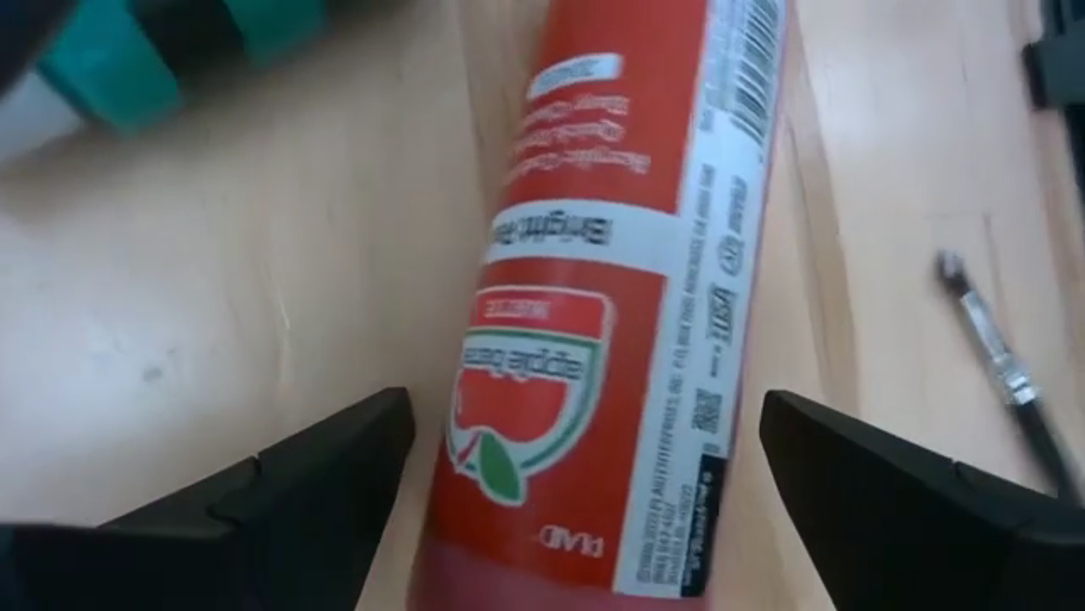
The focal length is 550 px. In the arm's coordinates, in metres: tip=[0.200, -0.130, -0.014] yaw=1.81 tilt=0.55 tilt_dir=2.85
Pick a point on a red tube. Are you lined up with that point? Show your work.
Red tube: at (585, 452)
Spot straight below the gripper: (596, 407)
Gap right in the image ≈ -0.015 m
Gap up in the image ≈ -0.005 m
Image right, in the arm's axes = (cos(yaw), sin(yaw)) = (cos(1.81), sin(1.81)) = (-0.237, 0.972)
Image up, in the arm's axes = (-sin(yaw), cos(yaw)) = (-0.972, -0.237)
Move = gap right · image right + gap up · image up = -0.015 · (-0.237, 0.972) + (-0.005) · (-0.972, -0.237) = (0.008, -0.013) m
New position = tip + move = (0.200, -0.130) + (0.008, -0.013) = (0.208, -0.143) m
Length of the move = √(0.008² + (-0.013)²) = 0.015 m
Lined up (within 0.02 m)? 0.015 < 0.02, so yes
